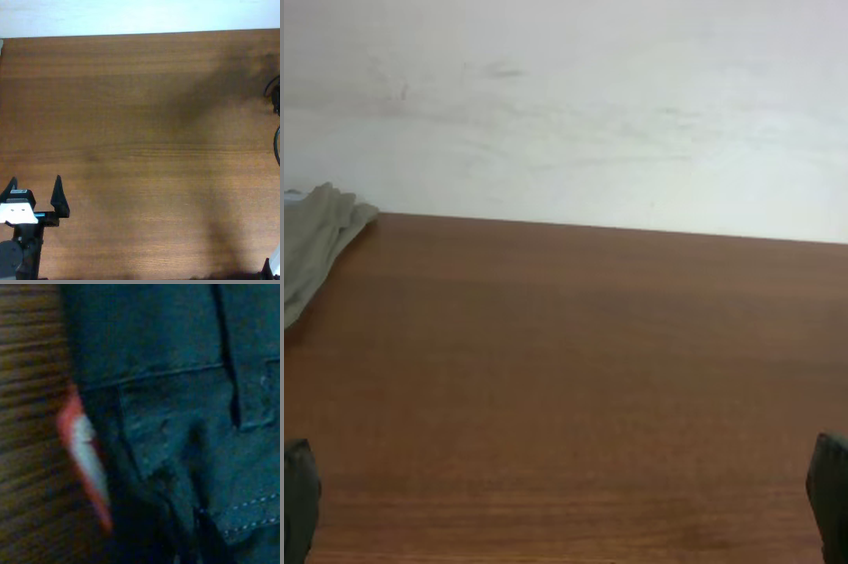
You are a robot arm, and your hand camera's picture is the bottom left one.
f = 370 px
Q1. What depth does the camera see the spot at pixel <27, 398> at? Report lengths in m. Return JSON.
A1. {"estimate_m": 0.096}

Q2. The spot at pixel <59, 495> vs the spot at pixel <154, 563>, which is nearer the lens? Return JSON.
A2. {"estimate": "spot at pixel <154, 563>"}

Q3. Looking at this photo, what's the depth of the spot at pixel <200, 554>? Report lengths in m. Return JSON.
A3. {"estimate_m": 0.071}

Q4. How far away does the spot at pixel <33, 452> sit from the point where this was shot? Report lengths in m. Return JSON.
A4. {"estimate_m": 0.097}

Q5. How far is the spot at pixel <22, 458> from where the picture was taken? Report lengths in m. Return JSON.
A5. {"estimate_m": 0.095}

Q6. Let me know the depth of the spot at pixel <41, 531>. Report lengths in m. Return JSON.
A6. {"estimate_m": 0.097}

Q7. Checking: how far is the spot at pixel <33, 452> from the spot at pixel <22, 458>? Report lengths in m. Return JSON.
A7. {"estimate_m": 0.003}

